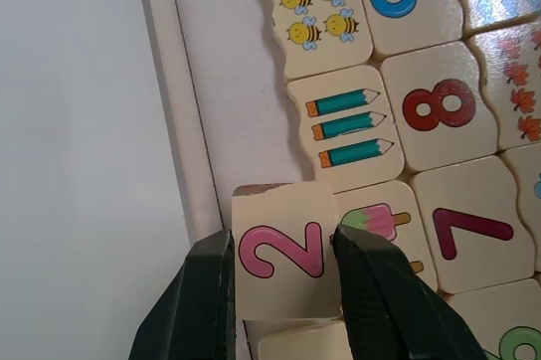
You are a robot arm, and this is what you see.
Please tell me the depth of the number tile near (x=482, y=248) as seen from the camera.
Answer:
Approximately 11.2 centimetres
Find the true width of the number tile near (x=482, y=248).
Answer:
Approximately 2.7 centimetres
